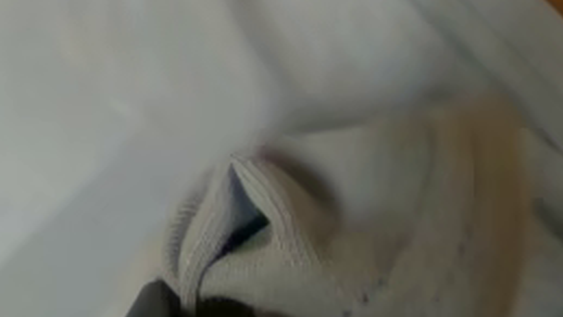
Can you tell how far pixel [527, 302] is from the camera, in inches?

4.9

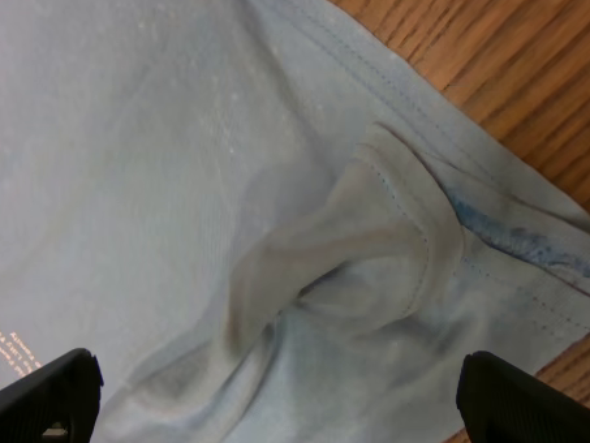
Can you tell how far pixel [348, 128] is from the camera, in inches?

6.3

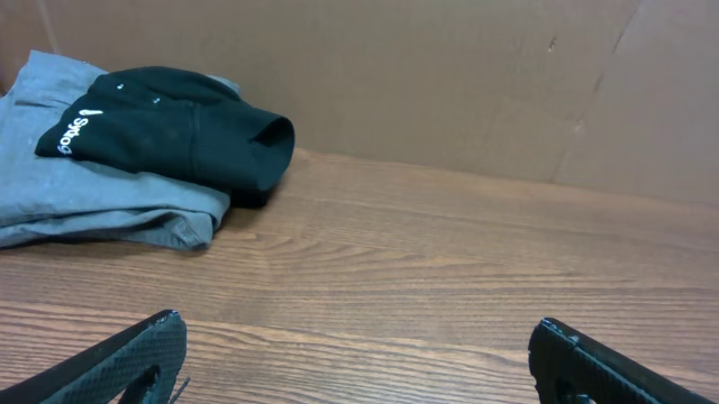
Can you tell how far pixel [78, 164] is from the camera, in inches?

13.7

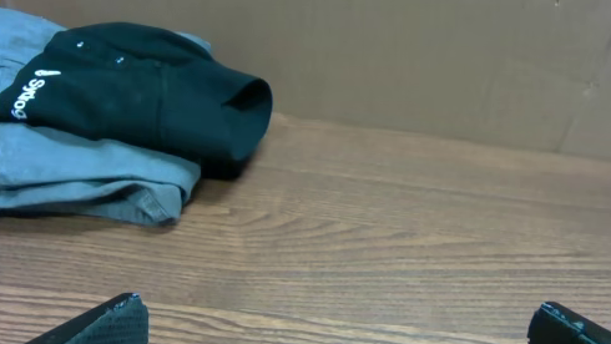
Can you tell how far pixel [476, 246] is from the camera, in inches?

15.3

